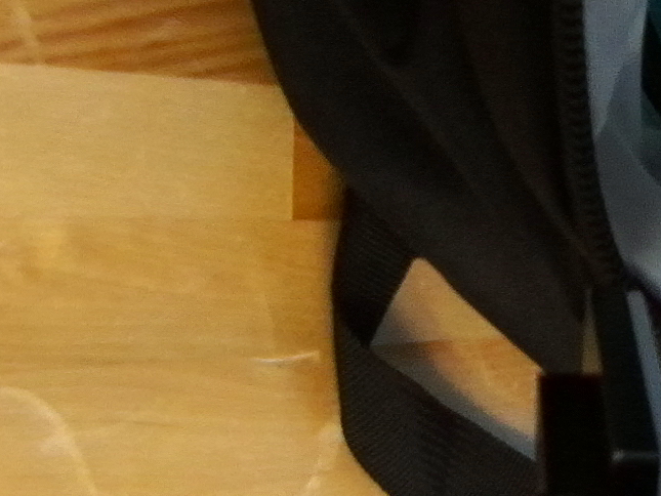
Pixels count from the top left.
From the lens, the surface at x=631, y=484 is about 108 mm away.
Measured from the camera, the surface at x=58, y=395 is 210 mm away.
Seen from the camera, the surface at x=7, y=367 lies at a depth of 205 mm.
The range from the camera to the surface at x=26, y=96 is 205 mm.
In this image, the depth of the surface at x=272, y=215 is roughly 228 mm.
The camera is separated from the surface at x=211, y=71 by 221 mm.
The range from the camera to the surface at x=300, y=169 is 230 mm.
